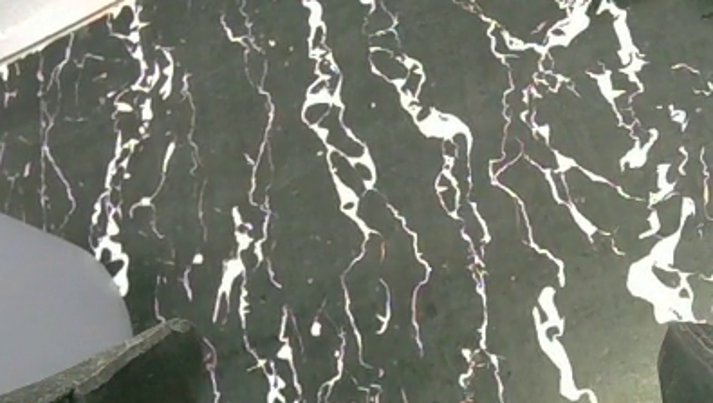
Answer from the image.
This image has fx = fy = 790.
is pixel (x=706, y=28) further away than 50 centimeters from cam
No

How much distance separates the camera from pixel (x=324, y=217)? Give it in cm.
42.3 centimeters or so.

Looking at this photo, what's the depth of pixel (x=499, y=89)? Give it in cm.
39.5 centimeters.

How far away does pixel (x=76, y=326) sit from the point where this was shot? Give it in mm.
431 millimeters.

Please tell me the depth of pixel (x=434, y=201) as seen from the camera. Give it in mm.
Somewhere near 394 millimeters.

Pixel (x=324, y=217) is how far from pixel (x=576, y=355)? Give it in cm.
~15.5 centimeters

